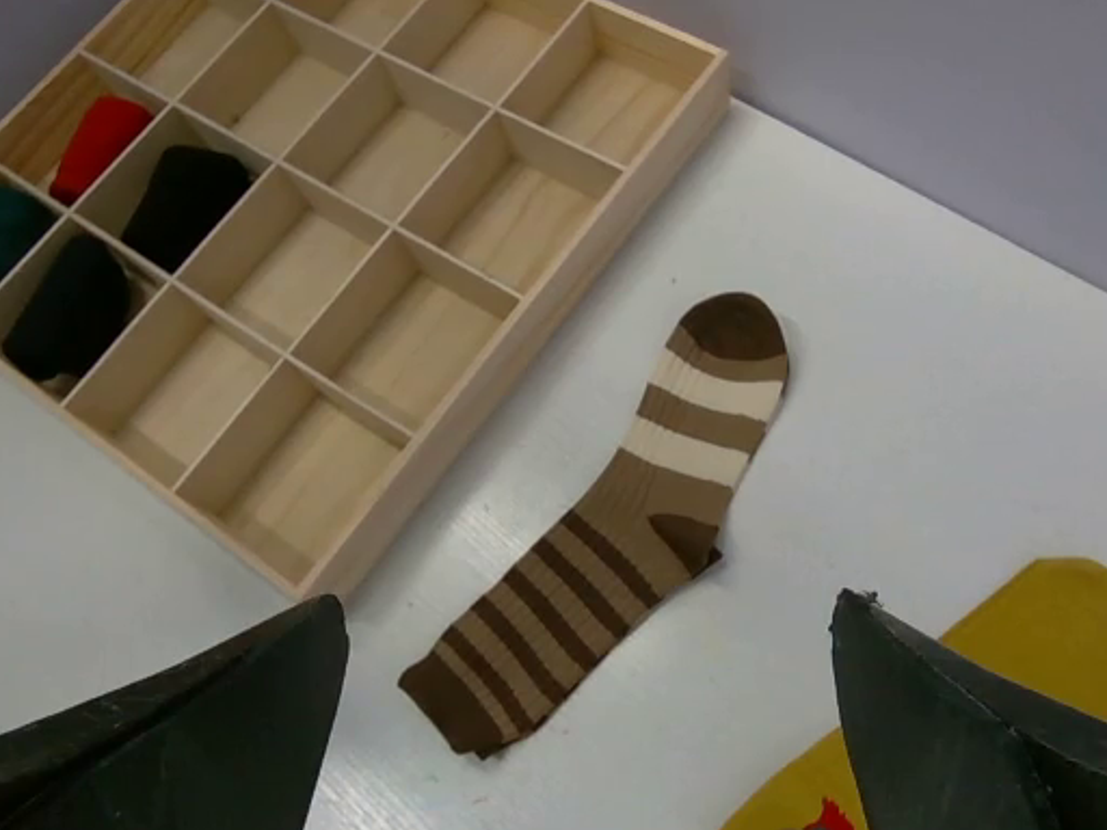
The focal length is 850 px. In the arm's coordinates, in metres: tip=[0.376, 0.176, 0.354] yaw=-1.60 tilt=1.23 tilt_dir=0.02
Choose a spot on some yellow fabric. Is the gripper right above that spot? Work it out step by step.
Yellow fabric: pixel (1069, 634)
Spot straight below the gripper: (691, 756)
Gap right in the picture ≈ 0.204 m
Gap up in the picture ≈ 0.062 m
Picture right, in the arm's axes = (cos(yaw), sin(yaw)) = (cos(-1.60), sin(-1.60)) = (-0.029, -1.000)
Picture up, in the arm's axes = (-sin(yaw), cos(yaw)) = (1.000, -0.029)
Move = gap right × picture right + gap up × picture up = 0.204 × (-0.029, -1.000) + 0.062 × (1.000, -0.029) = (0.056, -0.206) m
Target = tip + move = (0.376, 0.176) + (0.056, -0.206) = (0.432, -0.030) m
Length of the move = √(0.056² + (-0.206)²) = 0.213 m
Lined up (within 0.02 m)? 0.213 ≥ 0.02, so no
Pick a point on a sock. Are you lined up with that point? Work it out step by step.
Sock: pixel (636, 537)
Spot straight below the gripper: (691, 756)
Gap right in the picture ≈ -0.029 m
Gap up in the picture ≈ 0.124 m
Picture right, in the arm's axes = (cos(yaw), sin(yaw)) = (cos(-1.60), sin(-1.60)) = (-0.029, -1.000)
Picture up, in the arm's axes = (-sin(yaw), cos(yaw)) = (1.000, -0.029)
Move = gap right × picture right + gap up × picture up = -0.029 × (-0.029, -1.000) + 0.124 × (1.000, -0.029) = (0.125, 0.025) m
Target = tip + move = (0.376, 0.176) + (0.125, 0.025) = (0.501, 0.201) m
Length of the move = √(0.125² + 0.025²) = 0.127 m
Lined up (within 0.02 m)? 0.127 ≥ 0.02, so no
